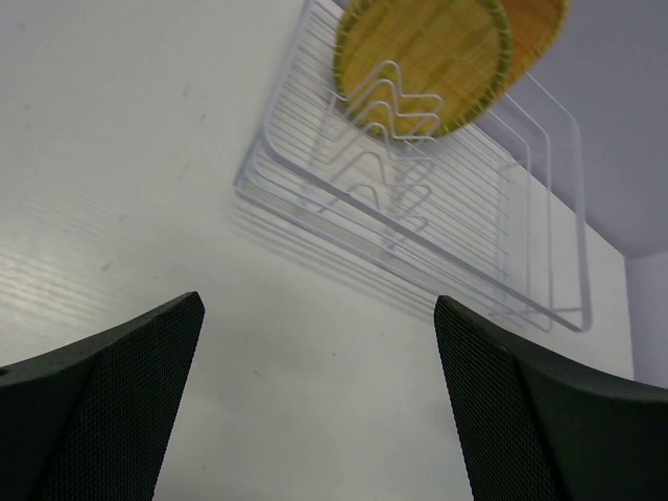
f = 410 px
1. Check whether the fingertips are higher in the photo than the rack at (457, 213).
no
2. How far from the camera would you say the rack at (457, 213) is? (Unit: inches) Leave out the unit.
21.1
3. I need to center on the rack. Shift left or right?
right
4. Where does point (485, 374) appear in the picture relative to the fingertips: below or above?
below
